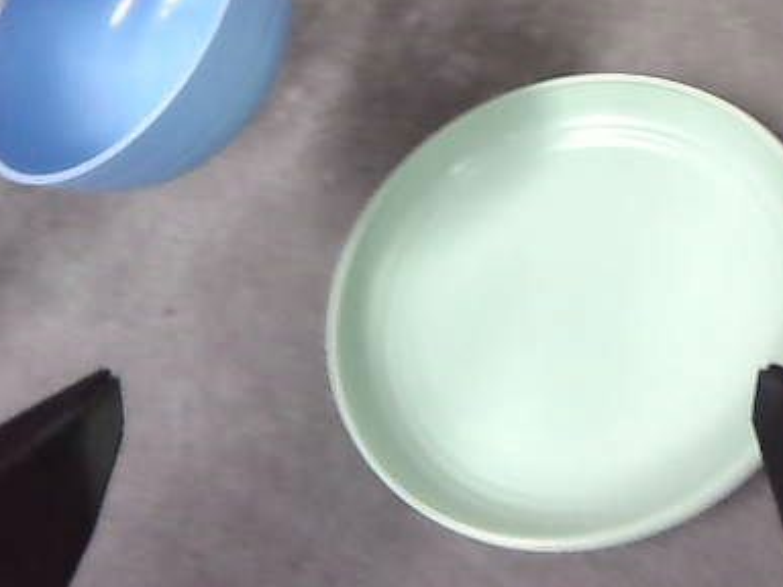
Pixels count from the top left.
how far sideways is the blue bowl seen at (117, 88) from the tool tip
1: 14.3 cm right 2: 14.3 cm left
2: 14.3 cm left
In this image, is the green plate seen at (573, 280) less than 10 cm from the tips of the fingers?
1: Yes 2: No
2: No
Along the gripper's forward direction, how far do the fingertips have left to the blue bowl seen at (117, 88)?
1: 57.8 cm 2: 29.2 cm 3: 114.5 cm 4: 226.7 cm
2: 29.2 cm
